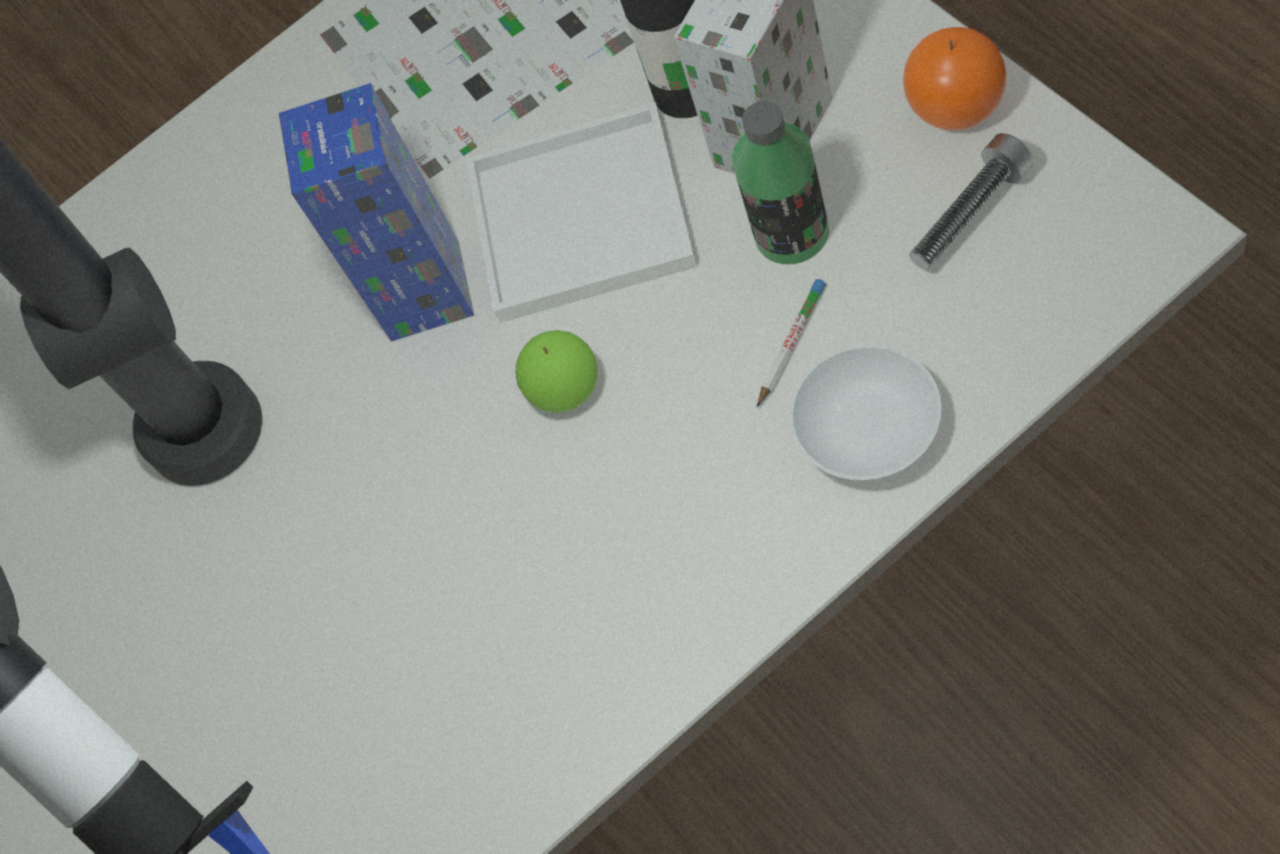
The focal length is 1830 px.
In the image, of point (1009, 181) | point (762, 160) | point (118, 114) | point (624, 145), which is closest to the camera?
point (762, 160)

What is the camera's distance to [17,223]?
1.202m

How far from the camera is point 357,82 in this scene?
163.4 cm

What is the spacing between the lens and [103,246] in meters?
1.612

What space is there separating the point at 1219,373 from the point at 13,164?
1426 millimetres

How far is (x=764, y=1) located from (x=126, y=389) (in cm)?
55.8

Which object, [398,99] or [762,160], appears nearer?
[762,160]

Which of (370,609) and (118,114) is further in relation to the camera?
(118,114)

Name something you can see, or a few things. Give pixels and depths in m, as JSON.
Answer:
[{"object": "bolt", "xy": [996, 170], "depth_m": 1.419}]

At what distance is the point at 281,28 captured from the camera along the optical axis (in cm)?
267.1

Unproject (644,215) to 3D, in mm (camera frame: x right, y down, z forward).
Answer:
(4, -174, 1500)

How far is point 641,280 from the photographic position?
1.472 metres

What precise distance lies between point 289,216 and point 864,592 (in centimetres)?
84.0

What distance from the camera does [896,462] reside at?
1.344m

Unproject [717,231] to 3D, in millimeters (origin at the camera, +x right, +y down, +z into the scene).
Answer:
(63, -158, 1482)

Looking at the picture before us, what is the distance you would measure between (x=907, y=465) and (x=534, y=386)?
28.9cm

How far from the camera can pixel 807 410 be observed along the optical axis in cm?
137.6

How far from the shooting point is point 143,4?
2.752 meters
